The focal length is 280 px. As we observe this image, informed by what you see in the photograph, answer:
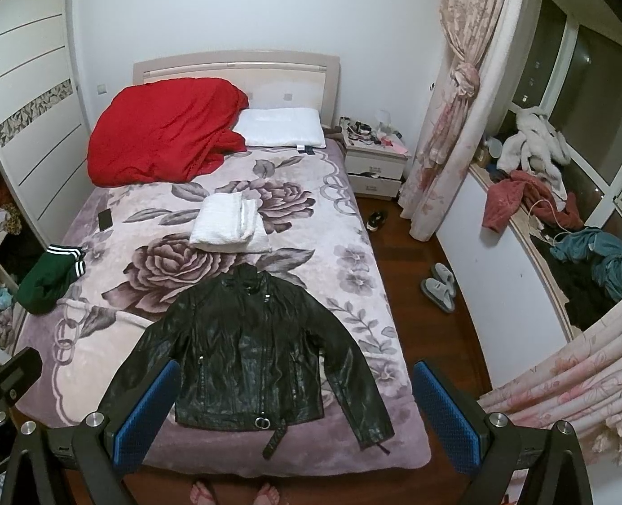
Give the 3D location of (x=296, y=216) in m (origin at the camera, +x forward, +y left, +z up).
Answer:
(1.547, 0.080, 0.206)

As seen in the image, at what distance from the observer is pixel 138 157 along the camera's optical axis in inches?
58.88

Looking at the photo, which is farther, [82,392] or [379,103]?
[379,103]

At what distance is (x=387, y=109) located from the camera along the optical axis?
2.375m

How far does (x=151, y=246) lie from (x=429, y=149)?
2.052m

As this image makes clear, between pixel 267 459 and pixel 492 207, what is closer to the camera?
pixel 267 459

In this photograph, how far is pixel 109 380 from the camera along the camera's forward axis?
29.87 inches

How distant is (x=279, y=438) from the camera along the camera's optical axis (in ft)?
2.499

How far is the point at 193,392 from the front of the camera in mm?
801

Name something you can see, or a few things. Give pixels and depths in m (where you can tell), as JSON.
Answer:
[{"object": "bed", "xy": [209, 451], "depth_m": 0.691}, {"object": "folded white garment", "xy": [229, 225], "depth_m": 1.263}, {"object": "black leather jacket", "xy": [249, 353], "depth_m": 0.933}, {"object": "green striped garment", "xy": [49, 276]}]

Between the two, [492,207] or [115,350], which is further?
[492,207]

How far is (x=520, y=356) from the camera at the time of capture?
122.3 centimetres

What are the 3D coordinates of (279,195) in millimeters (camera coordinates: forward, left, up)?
(1646, 189, 346)

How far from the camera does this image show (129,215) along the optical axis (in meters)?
1.370

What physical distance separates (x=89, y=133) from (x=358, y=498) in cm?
373.6

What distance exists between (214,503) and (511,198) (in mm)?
2540

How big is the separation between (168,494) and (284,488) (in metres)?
0.626

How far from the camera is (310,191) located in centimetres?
172.9
